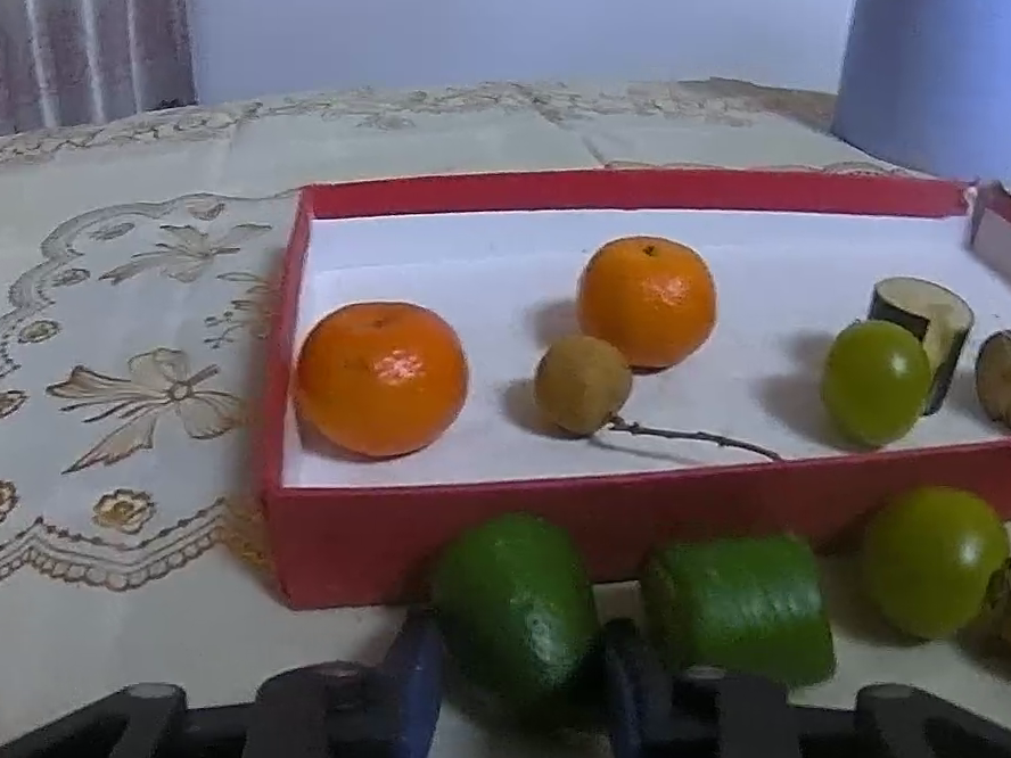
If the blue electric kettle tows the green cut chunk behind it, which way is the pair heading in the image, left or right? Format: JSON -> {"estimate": "right"}
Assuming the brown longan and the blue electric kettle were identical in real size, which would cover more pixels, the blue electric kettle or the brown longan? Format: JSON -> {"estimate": "the brown longan"}
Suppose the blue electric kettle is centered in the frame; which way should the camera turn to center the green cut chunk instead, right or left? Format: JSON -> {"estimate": "left"}
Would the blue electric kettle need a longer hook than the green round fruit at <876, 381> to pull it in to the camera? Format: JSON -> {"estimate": "yes"}
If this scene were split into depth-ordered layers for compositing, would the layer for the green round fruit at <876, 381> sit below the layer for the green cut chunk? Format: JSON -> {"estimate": "yes"}
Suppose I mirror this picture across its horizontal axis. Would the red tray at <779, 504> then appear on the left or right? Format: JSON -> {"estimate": "right"}
